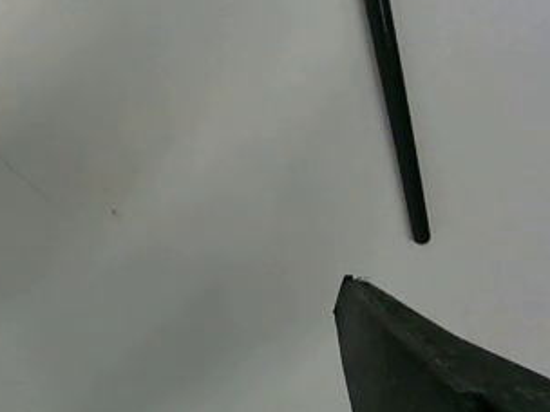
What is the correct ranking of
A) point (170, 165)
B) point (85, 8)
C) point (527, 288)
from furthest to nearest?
point (527, 288), point (170, 165), point (85, 8)

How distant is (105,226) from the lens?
0.239 meters

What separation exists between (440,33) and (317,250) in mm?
80

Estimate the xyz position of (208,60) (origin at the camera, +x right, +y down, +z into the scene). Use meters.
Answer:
(-0.020, -0.044, 0.215)

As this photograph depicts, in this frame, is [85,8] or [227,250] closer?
[85,8]

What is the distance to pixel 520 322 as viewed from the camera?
0.845ft

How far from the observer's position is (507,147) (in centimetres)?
22.9

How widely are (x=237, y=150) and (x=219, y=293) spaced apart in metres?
0.055

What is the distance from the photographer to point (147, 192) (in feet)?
0.767

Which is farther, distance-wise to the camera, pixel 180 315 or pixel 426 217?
pixel 180 315

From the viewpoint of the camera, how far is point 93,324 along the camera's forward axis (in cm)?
25.7

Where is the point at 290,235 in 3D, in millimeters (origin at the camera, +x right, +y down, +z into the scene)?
(5, 10, 242)

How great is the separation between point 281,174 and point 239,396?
0.308ft

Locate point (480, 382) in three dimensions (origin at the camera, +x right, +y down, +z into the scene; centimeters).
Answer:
(2.5, 2.2, 9.3)

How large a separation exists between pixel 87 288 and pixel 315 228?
8.4 centimetres

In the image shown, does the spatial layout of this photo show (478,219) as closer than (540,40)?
No

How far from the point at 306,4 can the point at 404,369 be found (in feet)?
0.425

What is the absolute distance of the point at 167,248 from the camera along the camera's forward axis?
0.798 feet

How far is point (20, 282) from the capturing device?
0.249m

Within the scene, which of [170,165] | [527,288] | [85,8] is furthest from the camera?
[527,288]

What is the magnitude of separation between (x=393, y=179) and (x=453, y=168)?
18 mm

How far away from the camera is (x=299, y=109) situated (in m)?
0.222

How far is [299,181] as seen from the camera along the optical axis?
23.3 cm
